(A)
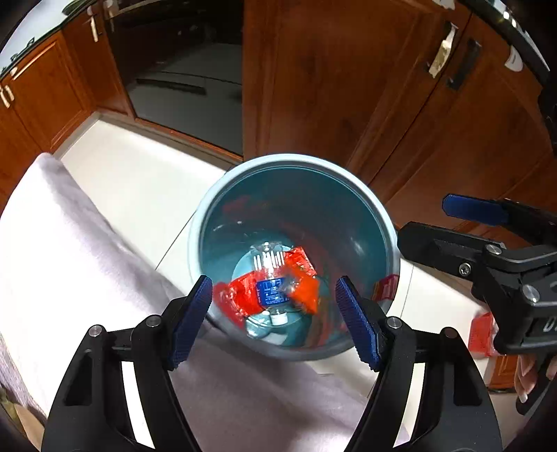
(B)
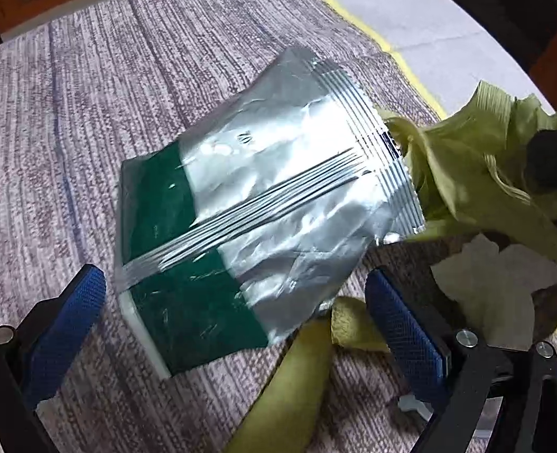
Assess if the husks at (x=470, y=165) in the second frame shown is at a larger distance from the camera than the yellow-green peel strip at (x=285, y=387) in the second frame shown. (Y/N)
N
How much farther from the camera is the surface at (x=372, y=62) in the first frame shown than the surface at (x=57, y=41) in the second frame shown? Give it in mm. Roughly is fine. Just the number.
66
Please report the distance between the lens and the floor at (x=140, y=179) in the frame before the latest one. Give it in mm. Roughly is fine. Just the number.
733
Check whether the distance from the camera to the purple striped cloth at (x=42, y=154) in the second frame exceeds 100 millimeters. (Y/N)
Y
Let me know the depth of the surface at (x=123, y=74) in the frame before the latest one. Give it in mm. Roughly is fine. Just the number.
507
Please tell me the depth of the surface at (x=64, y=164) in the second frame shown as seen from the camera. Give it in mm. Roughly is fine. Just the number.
152
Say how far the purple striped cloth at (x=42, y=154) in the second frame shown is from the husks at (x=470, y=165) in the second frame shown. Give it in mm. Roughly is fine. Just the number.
217
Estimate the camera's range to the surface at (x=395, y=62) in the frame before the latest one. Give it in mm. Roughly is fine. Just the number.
224
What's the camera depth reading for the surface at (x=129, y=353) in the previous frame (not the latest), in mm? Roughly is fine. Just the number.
58
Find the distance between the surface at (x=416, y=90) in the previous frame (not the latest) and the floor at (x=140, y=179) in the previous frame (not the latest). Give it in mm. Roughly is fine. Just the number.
921
